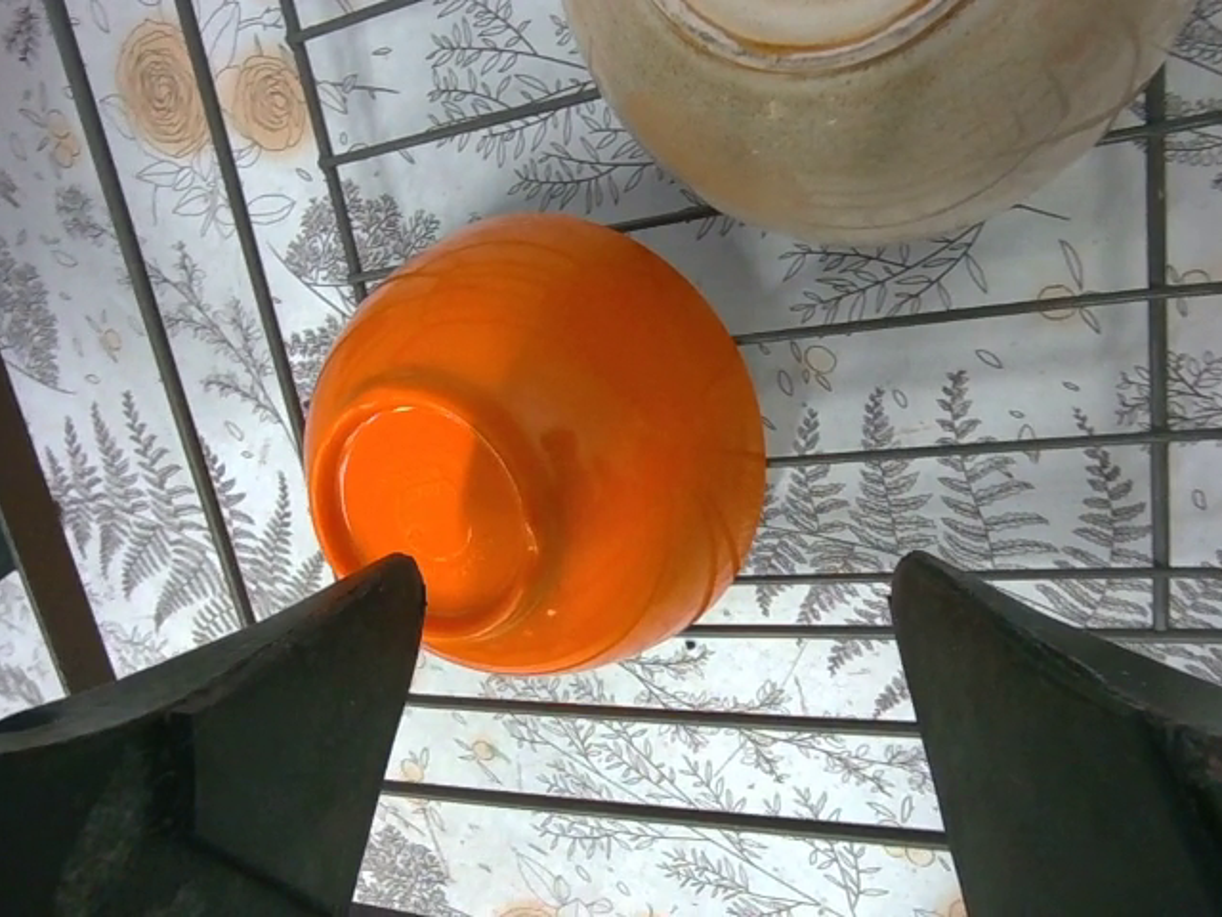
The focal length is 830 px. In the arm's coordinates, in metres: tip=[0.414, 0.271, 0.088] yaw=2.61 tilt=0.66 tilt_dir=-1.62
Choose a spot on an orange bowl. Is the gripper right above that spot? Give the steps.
Orange bowl: at (537, 438)
Spot straight below the gripper: (720, 499)
Offset right in the picture ≈ -0.029 m
Offset up in the picture ≈ 0.019 m
Picture right, in the arm's axes = (cos(yaw), sin(yaw)) = (cos(2.61), sin(2.61)) = (-0.862, 0.507)
Picture up, in the arm's axes = (-sin(yaw), cos(yaw)) = (-0.507, -0.862)
Move = offset right × picture right + offset up × picture up = -0.029 × (-0.862, 0.507) + 0.019 × (-0.507, -0.862) = (0.015, -0.031) m
Goal = tip + move = (0.414, 0.271) + (0.015, -0.031) = (0.429, 0.240) m
Distance to move = √(0.015² + (-0.031)²) = 0.034 m
Lined up (within 0.02 m)? 0.034 ≥ 0.02, so no
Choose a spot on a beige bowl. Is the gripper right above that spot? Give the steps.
Beige bowl: at (858, 119)
Spot straight below the gripper: (720, 499)
Offset right in the picture ≈ 0.031 m
Offset up in the picture ≈ 0.074 m
Picture right, in the arm's axes = (cos(yaw), sin(yaw)) = (cos(2.61), sin(2.61)) = (-0.862, 0.507)
Picture up, in the arm's axes = (-sin(yaw), cos(yaw)) = (-0.507, -0.862)
Move = offset right × picture right + offset up × picture up = 0.031 × (-0.862, 0.507) + 0.074 × (-0.507, -0.862) = (-0.064, -0.048) m
Goal = tip + move = (0.414, 0.271) + (-0.064, -0.048) = (0.350, 0.223) m
Distance to move = √((-0.064)² + (-0.048)²) = 0.080 m
Lined up (within 0.02 m)? 0.080 ≥ 0.02, so no
